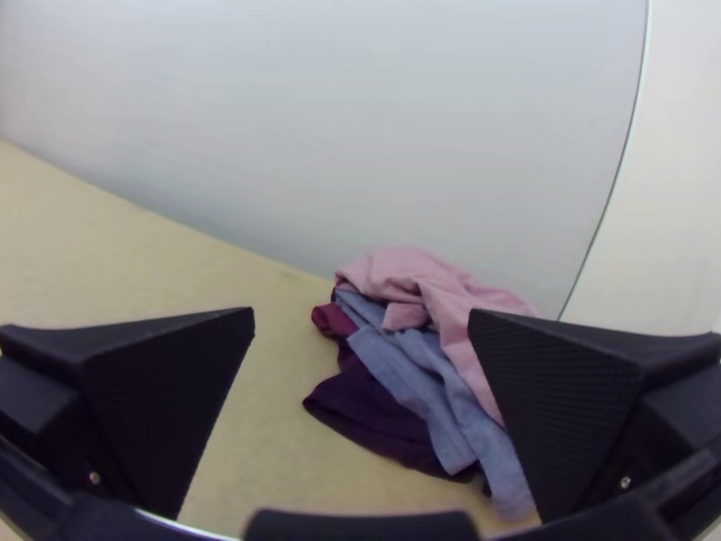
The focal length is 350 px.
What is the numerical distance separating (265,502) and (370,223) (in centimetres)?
49.9

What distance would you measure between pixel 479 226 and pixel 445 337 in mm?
398

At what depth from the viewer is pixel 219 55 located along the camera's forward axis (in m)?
0.493

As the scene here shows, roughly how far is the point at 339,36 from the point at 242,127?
0.237 metres

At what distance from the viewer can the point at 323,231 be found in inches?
24.04

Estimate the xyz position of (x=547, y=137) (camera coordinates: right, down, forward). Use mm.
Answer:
(372, -253, 571)

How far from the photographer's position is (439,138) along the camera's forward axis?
567 millimetres

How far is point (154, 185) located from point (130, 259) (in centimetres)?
26.8

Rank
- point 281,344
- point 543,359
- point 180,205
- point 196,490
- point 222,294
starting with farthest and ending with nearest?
point 180,205 > point 222,294 > point 281,344 > point 196,490 > point 543,359

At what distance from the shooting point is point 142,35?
45.8cm

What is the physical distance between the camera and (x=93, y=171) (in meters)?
0.536

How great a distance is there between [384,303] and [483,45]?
516 millimetres

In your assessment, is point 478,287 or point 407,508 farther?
point 478,287

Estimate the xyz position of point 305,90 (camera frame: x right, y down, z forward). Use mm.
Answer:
(-95, -306, 527)

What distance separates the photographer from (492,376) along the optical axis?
0.092 meters

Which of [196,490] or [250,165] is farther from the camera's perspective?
[250,165]

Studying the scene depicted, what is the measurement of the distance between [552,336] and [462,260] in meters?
0.601

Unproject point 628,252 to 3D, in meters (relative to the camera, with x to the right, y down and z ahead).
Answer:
(0.656, -0.021, 0.657)

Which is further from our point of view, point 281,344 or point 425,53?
point 425,53

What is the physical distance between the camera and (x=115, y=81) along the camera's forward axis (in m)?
0.484

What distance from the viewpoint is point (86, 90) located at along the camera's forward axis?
1.576ft

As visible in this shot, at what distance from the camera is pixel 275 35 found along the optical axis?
488 mm

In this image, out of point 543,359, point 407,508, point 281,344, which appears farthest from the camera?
point 281,344
